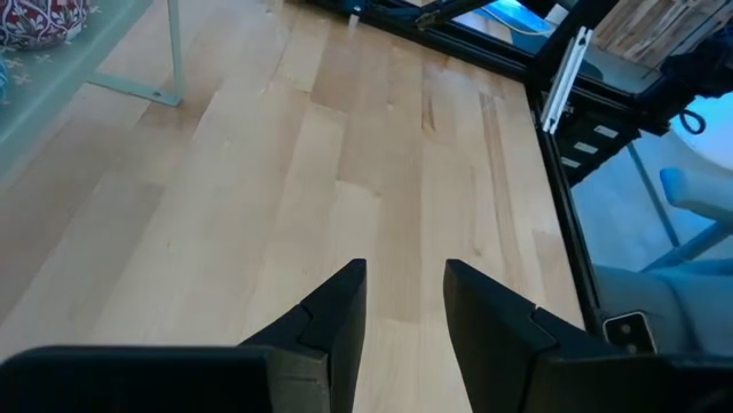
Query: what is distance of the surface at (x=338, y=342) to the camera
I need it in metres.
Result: roughly 0.063 m
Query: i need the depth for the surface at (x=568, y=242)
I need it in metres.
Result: roughly 0.457 m
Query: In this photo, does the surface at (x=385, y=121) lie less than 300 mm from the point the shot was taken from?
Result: no
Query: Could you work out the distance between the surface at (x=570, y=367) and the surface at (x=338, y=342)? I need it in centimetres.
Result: roughly 3.5 cm
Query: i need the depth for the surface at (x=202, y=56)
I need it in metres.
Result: roughly 0.417 m
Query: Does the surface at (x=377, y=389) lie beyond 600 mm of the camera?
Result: no
